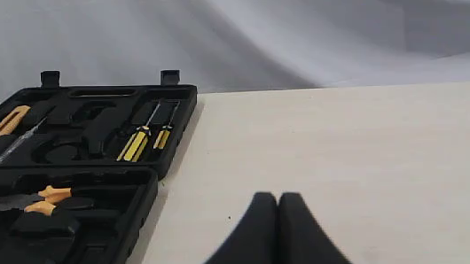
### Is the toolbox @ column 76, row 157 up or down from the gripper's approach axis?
Down.

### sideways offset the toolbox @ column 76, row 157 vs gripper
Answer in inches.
8.6 in left.

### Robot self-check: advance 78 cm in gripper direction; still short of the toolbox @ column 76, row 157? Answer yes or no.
No.

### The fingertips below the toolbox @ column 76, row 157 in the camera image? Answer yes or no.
Yes.

